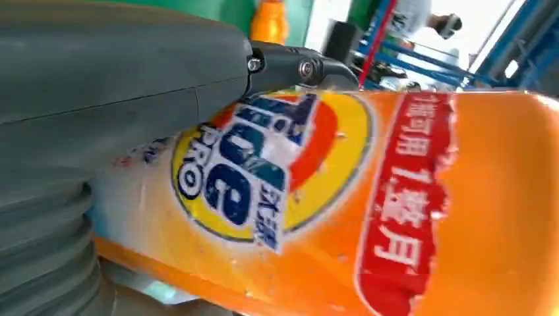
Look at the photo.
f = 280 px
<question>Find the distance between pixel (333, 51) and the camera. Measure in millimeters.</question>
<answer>It's roughly 1189mm from the lens.</answer>
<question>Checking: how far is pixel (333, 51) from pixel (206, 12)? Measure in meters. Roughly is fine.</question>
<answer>My estimate is 0.87m.</answer>
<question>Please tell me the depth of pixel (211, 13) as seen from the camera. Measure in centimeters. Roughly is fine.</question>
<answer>About 43cm from the camera.</answer>
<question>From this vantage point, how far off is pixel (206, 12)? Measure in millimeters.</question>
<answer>419mm from the camera.</answer>
